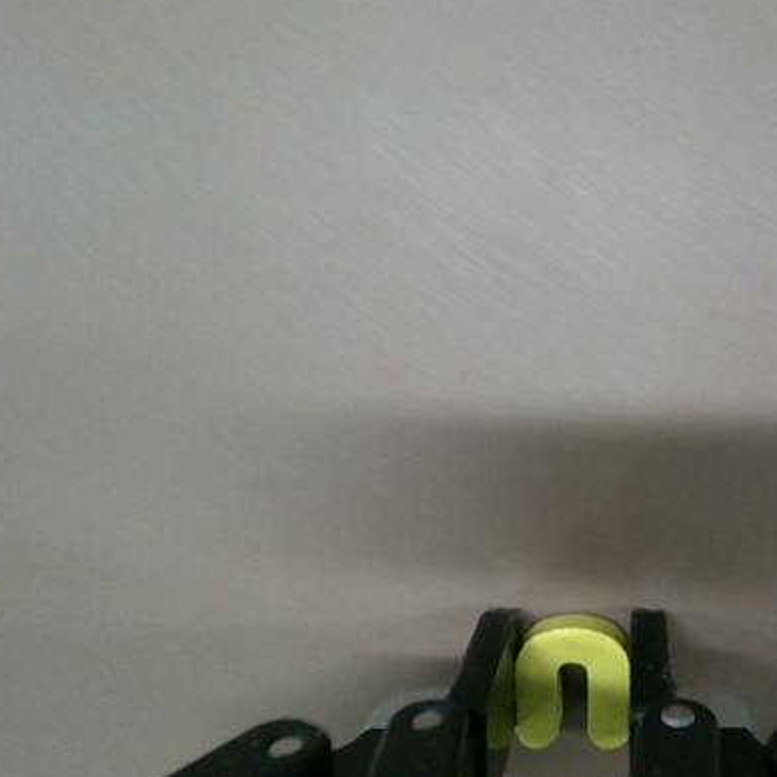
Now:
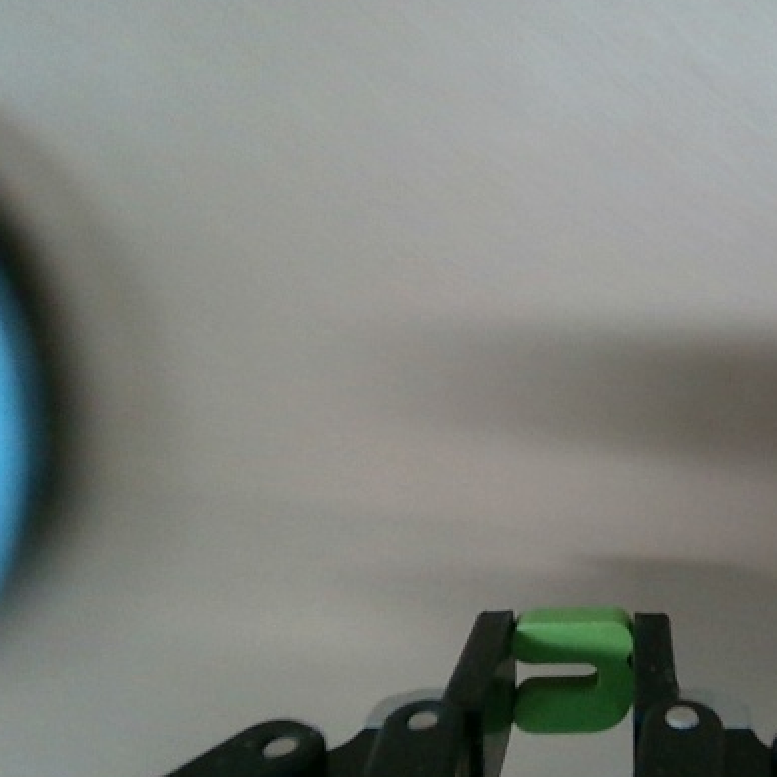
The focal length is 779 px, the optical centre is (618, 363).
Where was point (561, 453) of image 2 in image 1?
[20, 756]
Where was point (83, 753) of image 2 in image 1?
out of view
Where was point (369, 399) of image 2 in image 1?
out of view
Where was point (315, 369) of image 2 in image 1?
out of view
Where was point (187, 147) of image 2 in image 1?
out of view
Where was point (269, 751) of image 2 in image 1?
on the gripper
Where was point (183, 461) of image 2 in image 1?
out of view
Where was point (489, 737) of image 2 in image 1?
on the gripper
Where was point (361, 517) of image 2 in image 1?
out of view
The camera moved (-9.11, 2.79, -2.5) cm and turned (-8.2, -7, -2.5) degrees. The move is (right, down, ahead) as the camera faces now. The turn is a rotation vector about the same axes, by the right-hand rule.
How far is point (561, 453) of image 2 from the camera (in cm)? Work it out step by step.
Match in image 1: (20, 756)
Lens distortion: small
Without the rotation = (20, 756) rotated by (8.2, 7, 2.5) degrees = (173, 580)
Disparity in x = 173 - 561 = -388 px
Pixels from centre = 173 - 618 = -445 px
Depth = (focal length * move right - pixels from centre * move ahead) / disparity = (779 * (-9.11) - (-445) * (-2.5)) / (-388) = (-7096.69 - 1112.5) / (-388) = -8209.19 / (-388) = 21.2 cm
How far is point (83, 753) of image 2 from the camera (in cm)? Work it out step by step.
Match in image 1: out of view, so can't triangulate
Estimated depth ~ 25.2 cm
